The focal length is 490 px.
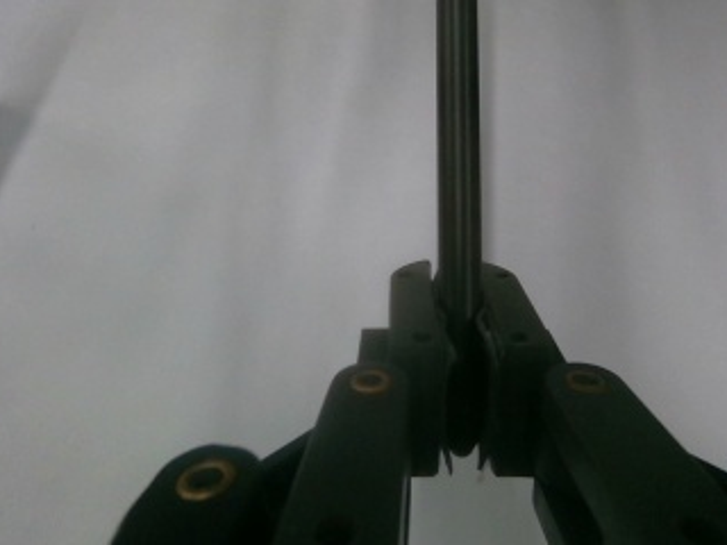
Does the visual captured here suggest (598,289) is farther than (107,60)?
No

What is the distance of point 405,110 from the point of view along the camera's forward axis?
0.187 m

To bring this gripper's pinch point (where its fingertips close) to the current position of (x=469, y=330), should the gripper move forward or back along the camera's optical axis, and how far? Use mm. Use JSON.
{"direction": "back", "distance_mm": 29}

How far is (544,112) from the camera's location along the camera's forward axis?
7.40 inches

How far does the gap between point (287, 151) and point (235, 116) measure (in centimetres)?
2.5

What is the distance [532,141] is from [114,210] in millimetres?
150

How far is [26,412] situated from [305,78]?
14.4 centimetres

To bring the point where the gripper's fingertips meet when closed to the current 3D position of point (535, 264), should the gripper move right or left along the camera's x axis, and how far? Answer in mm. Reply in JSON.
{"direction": "right", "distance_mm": 39}

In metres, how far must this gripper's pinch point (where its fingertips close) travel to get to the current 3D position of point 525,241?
0.068

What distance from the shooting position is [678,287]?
0.160 meters

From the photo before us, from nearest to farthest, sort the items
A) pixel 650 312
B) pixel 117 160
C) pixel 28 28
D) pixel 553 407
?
pixel 553 407
pixel 650 312
pixel 117 160
pixel 28 28

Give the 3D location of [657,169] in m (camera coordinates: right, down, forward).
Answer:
(0.112, -0.039, 0.178)

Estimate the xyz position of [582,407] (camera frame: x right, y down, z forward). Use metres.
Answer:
(0.029, 0.018, 0.063)

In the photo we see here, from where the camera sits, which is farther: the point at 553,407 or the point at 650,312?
the point at 650,312

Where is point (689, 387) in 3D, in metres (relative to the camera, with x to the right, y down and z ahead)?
(0.103, 0.036, 0.147)

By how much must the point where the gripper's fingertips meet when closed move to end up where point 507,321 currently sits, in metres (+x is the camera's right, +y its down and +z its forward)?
(0.004, 0.001, -0.035)

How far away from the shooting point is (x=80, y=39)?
0.651 ft

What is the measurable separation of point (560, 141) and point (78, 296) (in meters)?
0.174

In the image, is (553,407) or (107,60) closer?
(553,407)

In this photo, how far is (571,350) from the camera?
15.2cm

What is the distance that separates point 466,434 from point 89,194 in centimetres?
15.2

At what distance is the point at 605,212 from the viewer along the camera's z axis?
17.1cm

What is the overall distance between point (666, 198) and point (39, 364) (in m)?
0.215

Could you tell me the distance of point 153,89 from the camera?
0.189 metres

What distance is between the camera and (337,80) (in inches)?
7.57

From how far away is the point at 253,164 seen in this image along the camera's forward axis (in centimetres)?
17.7

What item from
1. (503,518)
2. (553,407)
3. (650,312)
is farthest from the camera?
(650,312)
